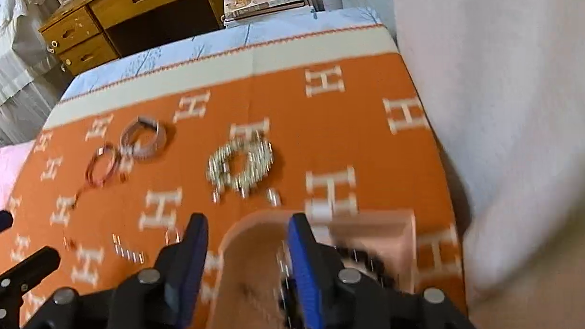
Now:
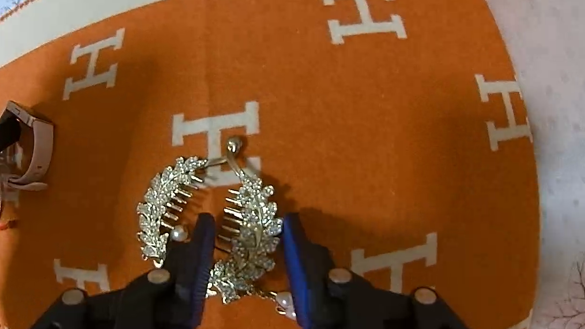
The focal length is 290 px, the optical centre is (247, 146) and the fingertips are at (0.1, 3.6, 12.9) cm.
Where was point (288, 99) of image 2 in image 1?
[283, 117]
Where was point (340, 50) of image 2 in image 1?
[309, 99]
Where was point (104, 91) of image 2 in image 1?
[198, 118]
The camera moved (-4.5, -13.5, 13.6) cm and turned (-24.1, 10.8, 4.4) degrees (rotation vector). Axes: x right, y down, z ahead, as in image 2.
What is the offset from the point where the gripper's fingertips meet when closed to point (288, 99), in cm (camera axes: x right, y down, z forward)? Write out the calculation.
Match in image 1: (283, 117)
Lens distortion: small
Without the rotation = (283, 117) rotated by (24.1, -10.8, -4.4) degrees = (221, -21)
Disparity in y = -21 - 99 = -120 px
Pixels from centre = -21 - 146 = -167 px
Depth = (focal length * move down - pixels from centre * move ahead) / disparity = (290 * (-13.5) - (-167) * 13.6) / (-120) = (-3915 - (-2271.2)) / (-120) = -1643.8 / (-120) = 13.7 cm
Right of the camera = (x - centre x) * depth / focal length = (288 - 247) * 13.7 / 290 = 1.9 cm
Down from the camera = (y - centre y) * depth / focal length = (99 - 146) * 13.7 / 290 = -2.2 cm
Offset = (right, down, depth) - fingertips = (1.9, -2.2, 13.7) - (0.1, 3.6, 12.9) = (1.8, -5.8, 0.8) cm
Between the fingers? no
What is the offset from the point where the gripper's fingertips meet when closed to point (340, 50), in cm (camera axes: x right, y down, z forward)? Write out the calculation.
Match in image 1: (309, 99)
Lens distortion: small
Without the rotation = (309, 99) rotated by (24.1, -10.8, -4.4) degrees = (249, -45)
Disparity in y = -45 - 50 = -95 px
Pixels from centre = -45 - 146 = -191 px
Depth = (focal length * move down - pixels from centre * move ahead) / disparity = (290 * (-13.5) - (-191) * 13.6) / (-95) = (-3915 - (-2597.6)) / (-95) = -1317.4 / (-95) = 13.9 cm
Right of the camera ~ 4.8 cm
Down from the camera ~ -5.0 cm
Offset = (right, down, depth) - fingertips = (4.8, -5.0, 13.9) - (0.1, 3.6, 12.9) = (4.7, -8.6, 1.0) cm
Between the fingers? no
